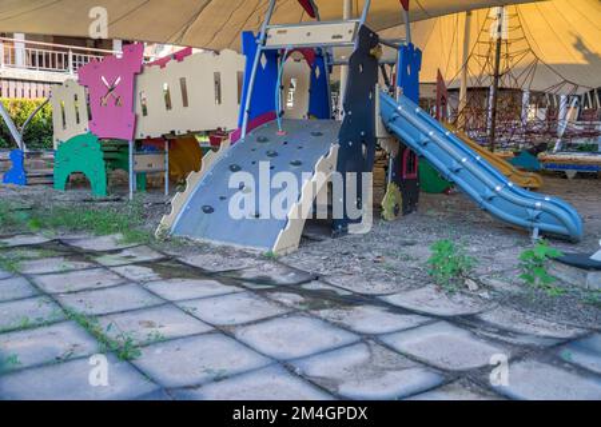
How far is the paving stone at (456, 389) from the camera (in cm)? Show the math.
Opposite edges: (406, 399), (506, 399)
Real size ≈ 40.6 cm
Size in the image = 506 - 406 = 100 px
Focal length ≈ 610 px
Distance from the camera = focal length * real size / size in the image = 610 * 40.6 / 100 = 247.7 cm
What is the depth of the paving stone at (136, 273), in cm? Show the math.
Opposite edges: (112, 270), (159, 275)
Real size ≈ 33.7 cm
Size in the image = sqrt((159 - 112)^2 + (275 - 270)^2) = 47 px
Distance from the camera = focal length * real size / size in the image = 610 * 33.7 / 47 = 437.4 cm
